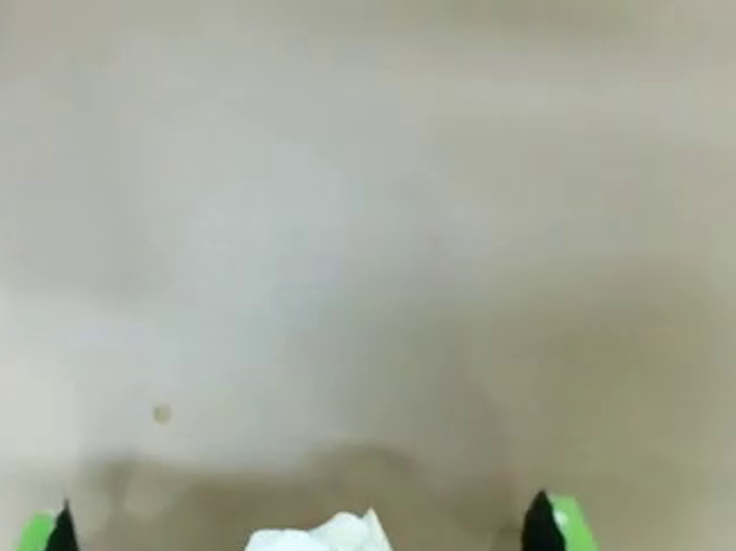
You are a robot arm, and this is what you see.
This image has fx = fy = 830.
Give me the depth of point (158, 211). 14.7 cm
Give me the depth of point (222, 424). 15.3 cm
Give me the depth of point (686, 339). 14.9 cm
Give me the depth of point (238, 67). 14.4 cm
